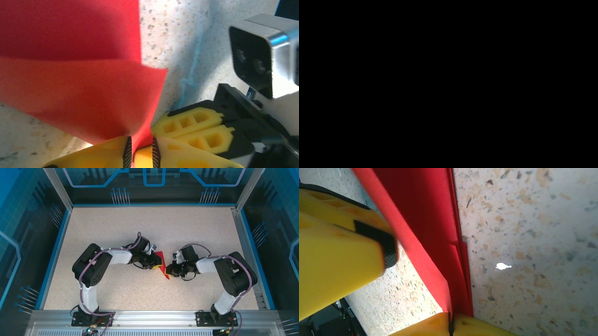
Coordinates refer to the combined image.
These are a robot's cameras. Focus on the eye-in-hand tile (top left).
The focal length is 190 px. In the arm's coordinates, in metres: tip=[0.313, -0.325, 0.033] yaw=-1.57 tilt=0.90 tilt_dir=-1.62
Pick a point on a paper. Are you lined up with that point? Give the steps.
Paper: pixel (70, 29)
Going straight down, the gripper lands at: (124, 133)
Error right in the picture: about -0.017 m
Error up in the picture: about 0.057 m
Picture right, in the arm's axes = (cos(yaw), sin(yaw)) = (cos(-1.57), sin(-1.57)) = (0.001, -1.000)
Picture up, in the arm's axes = (-sin(yaw), cos(yaw)) = (1.000, 0.001)
Move = error right * picture right + error up * picture up = -0.017 * (0.001, -1.000) + 0.057 * (1.000, 0.001) = (0.057, 0.017) m
Target = tip + move = (0.313, -0.325) + (0.057, 0.017) = (0.370, -0.308) m
Distance to move = sqrt(0.057^2 + 0.017^2) = 0.059 m
Lined up (within 0.02 m)? 0.059 >= 0.02, so no
